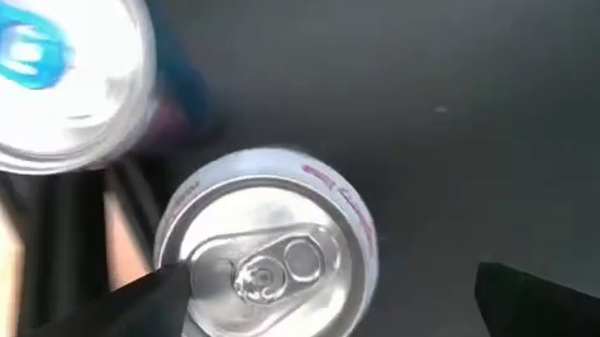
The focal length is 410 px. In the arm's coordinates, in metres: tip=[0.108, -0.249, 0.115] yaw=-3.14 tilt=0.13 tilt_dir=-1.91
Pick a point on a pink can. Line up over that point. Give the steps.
Pink can: at (262, 279)
Going straight down, the gripper lands at: (330, 282)
Offset right in the picture ≈ -0.017 m
Offset up in the picture ≈ 0.003 m
Picture right, in the arm's axes = (cos(yaw), sin(yaw)) = (cos(-3.14), sin(-3.14)) = (-1.000, -0.002)
Picture up, in the arm's axes = (-sin(yaw), cos(yaw)) = (0.002, -1.000)
Move = offset right · picture right + offset up · picture up = -0.017 · (-1.000, -0.002) + 0.003 · (0.002, -1.000) = (0.017, -0.003) m
New position = tip + move = (0.108, -0.249) + (0.017, -0.003) = (0.125, -0.252) m
Length of the move = √(0.017² + (-0.003)²) = 0.017 m
Lined up before moving (within 0.02 m)? 0.017 < 0.02, so yes
